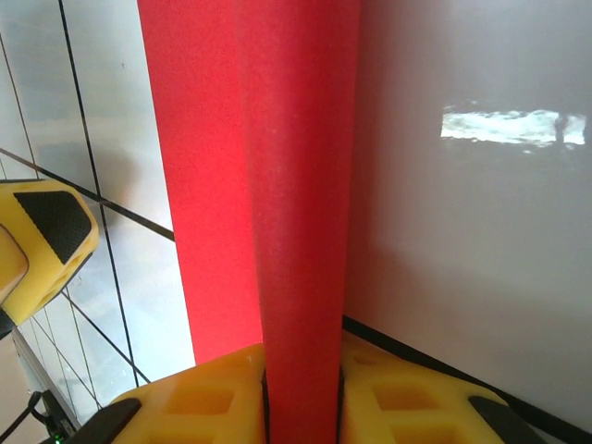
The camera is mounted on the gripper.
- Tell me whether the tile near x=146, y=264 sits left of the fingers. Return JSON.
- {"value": true}
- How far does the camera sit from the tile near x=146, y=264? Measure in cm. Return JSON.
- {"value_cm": 16}
